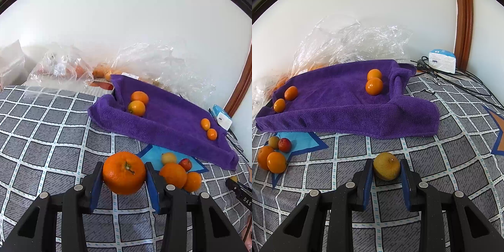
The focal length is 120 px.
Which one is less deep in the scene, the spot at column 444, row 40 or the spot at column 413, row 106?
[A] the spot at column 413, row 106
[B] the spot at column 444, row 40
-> [A] the spot at column 413, row 106
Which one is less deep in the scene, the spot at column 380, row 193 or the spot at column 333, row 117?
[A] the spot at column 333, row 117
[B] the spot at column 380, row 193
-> [B] the spot at column 380, row 193
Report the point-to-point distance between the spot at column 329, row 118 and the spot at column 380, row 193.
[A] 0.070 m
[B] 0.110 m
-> [B] 0.110 m
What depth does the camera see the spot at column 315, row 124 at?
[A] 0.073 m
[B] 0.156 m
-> [B] 0.156 m
